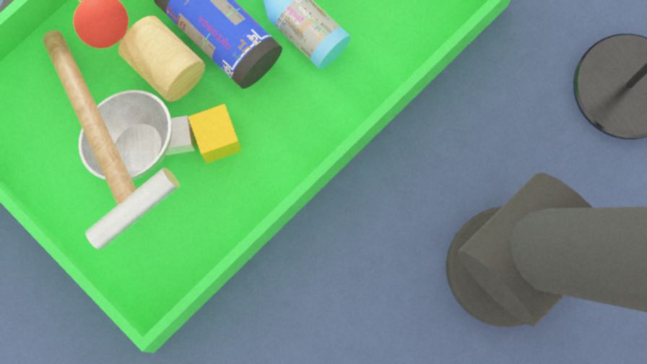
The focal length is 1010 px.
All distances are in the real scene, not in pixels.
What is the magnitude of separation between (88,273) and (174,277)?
9.9 cm

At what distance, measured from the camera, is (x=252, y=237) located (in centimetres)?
112.6

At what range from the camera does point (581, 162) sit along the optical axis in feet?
3.996

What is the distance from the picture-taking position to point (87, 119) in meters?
1.140

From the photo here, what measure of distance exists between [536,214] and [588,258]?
0.169 m

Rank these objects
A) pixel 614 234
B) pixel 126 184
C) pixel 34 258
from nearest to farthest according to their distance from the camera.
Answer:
pixel 614 234 < pixel 126 184 < pixel 34 258

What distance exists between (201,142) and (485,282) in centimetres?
36.7

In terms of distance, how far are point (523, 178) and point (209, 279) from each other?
39.5 cm

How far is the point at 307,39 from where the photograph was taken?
119.4 cm

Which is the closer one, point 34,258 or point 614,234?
point 614,234

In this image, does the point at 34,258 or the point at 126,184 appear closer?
the point at 126,184

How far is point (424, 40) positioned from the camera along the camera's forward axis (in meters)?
1.244

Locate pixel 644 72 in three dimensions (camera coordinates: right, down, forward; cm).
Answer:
(36.7, -12.5, 115.9)

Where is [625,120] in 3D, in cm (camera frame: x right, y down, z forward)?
(36.2, -7.4, 121.3)

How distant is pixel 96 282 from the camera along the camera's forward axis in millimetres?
1169

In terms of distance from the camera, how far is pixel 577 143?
4.010 ft

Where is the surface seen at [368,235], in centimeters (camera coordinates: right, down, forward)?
(5.4, 6.3, 120.2)

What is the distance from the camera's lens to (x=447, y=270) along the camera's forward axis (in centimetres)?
117.6

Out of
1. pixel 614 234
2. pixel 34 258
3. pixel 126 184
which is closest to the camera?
pixel 614 234

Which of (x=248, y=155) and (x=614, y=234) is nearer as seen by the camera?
(x=614, y=234)

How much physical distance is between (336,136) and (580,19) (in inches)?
13.24

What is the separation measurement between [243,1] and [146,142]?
21.9cm

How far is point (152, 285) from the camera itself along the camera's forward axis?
46.77 inches
